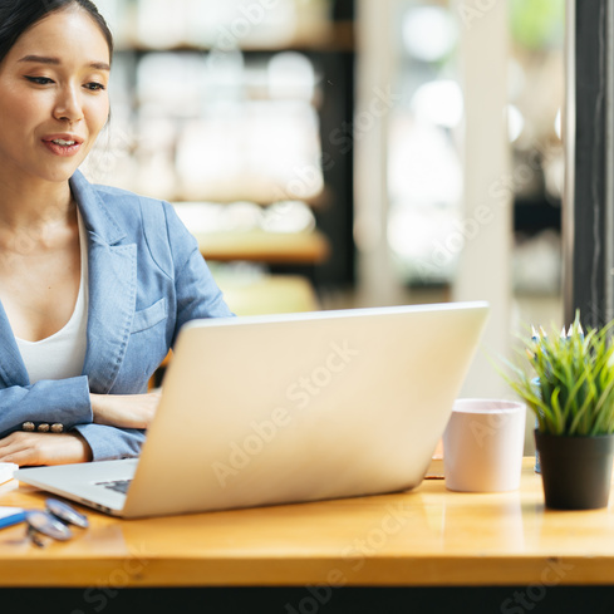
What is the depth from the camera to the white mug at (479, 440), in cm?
242.4
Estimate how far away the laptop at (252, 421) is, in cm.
231.7
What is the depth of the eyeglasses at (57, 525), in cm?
230.2
